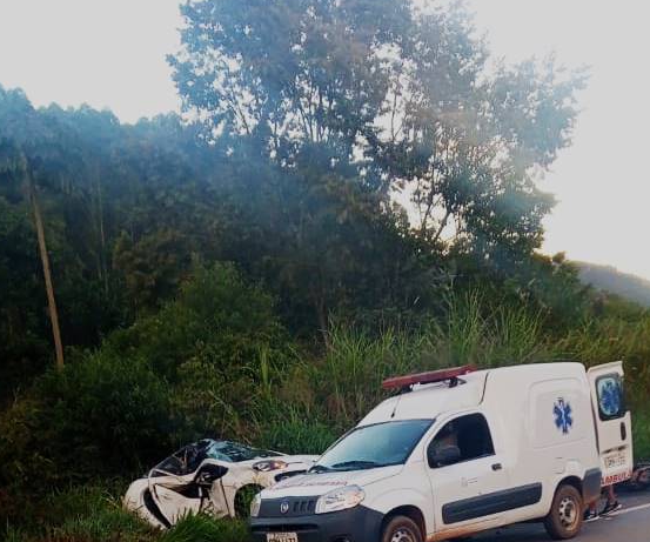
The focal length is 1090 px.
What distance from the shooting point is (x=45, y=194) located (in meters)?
52.3

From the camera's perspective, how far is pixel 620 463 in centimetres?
1428

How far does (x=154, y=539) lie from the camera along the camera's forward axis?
12998 millimetres

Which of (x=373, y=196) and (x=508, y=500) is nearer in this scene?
(x=508, y=500)

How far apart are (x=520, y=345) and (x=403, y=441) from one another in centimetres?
1001

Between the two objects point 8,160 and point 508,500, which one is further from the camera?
point 8,160

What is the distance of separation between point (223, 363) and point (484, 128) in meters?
12.2

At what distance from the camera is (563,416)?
1294 centimetres

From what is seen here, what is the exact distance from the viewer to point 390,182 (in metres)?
30.4

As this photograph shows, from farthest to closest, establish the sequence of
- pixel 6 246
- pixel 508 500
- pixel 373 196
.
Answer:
pixel 6 246 > pixel 373 196 > pixel 508 500

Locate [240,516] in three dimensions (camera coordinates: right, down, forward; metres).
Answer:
(-1.15, 3.34, 14.75)

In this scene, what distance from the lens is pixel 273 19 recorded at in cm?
2980

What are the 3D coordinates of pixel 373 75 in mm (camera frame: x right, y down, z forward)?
(1306, -5282, 29698)

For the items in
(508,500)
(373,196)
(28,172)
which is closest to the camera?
(508,500)

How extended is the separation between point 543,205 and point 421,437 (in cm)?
2012

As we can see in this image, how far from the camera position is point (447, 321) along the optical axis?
2352cm

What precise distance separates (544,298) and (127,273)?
14.1 meters

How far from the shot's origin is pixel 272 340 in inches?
926

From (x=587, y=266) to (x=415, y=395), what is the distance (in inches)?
961

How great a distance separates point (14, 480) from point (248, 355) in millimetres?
6255

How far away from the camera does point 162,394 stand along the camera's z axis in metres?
18.8

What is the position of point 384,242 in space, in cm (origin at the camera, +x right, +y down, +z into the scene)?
(163, -77, 2968)

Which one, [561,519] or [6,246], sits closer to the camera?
[561,519]
